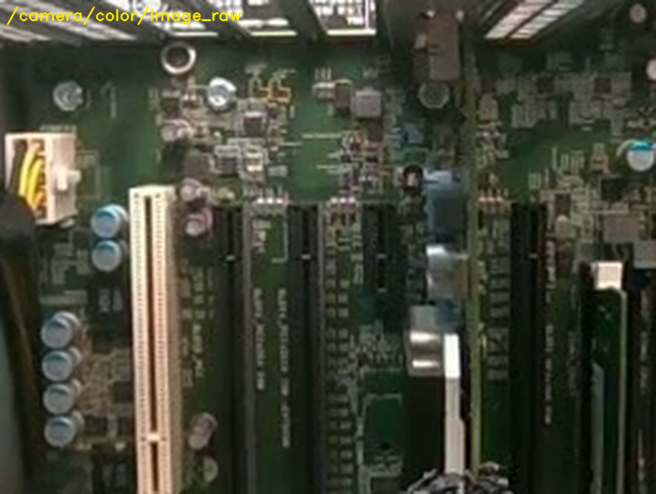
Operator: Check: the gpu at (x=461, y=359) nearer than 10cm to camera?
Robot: no
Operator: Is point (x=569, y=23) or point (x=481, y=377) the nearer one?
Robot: point (x=569, y=23)
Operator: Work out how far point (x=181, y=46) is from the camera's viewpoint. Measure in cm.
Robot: ~27.1cm
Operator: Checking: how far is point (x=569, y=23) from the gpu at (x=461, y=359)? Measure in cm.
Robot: ~8.0cm
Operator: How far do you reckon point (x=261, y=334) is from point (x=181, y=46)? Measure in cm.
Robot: ~8.2cm
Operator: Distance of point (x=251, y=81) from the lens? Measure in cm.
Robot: ~27.2cm
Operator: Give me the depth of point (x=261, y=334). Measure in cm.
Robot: ~27.8cm
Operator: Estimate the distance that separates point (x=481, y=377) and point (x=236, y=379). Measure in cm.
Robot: ~6.8cm
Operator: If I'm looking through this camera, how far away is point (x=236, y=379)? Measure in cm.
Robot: ~27.3cm
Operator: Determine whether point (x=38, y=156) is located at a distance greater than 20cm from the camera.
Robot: yes
